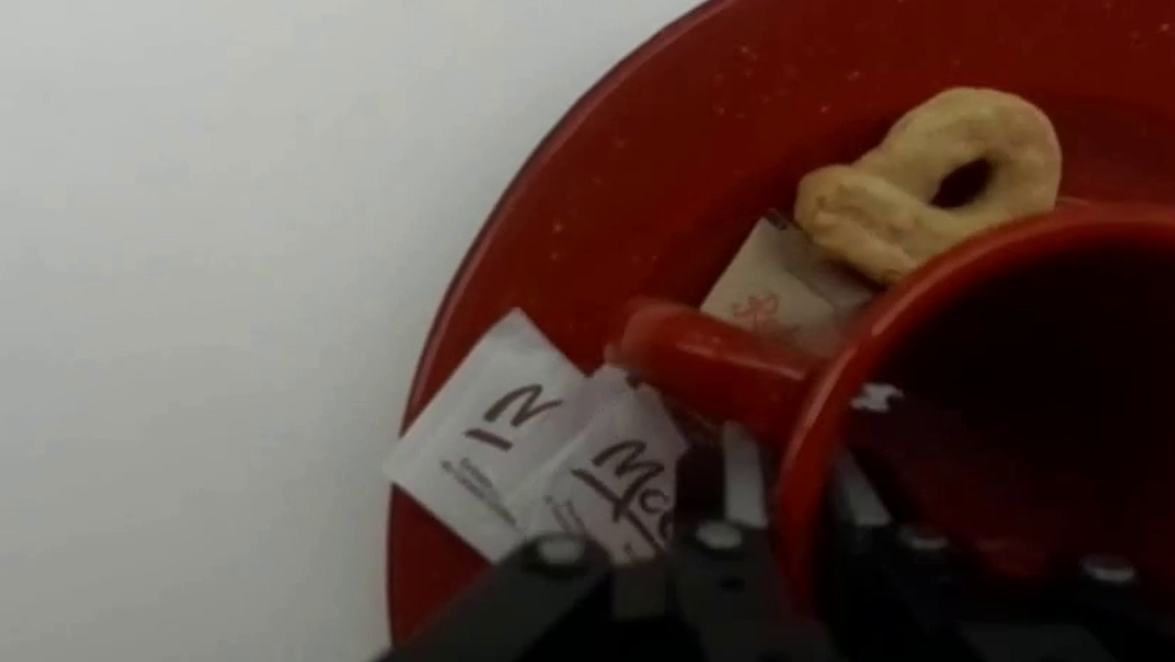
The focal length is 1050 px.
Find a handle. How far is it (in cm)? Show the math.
Pixel: (715, 360)
Edges: (690, 411), (726, 323)
Size in pixels = √((726 − 690)² + (411 − 323)²) = 95 px
Actual size ≈ 1.6 cm
Depth = focal length × actual size / size in pixels = 1050 × 1.6 / 95 = 17.7 cm
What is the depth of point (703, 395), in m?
0.177
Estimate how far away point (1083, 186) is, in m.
0.220
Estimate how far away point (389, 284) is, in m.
0.224
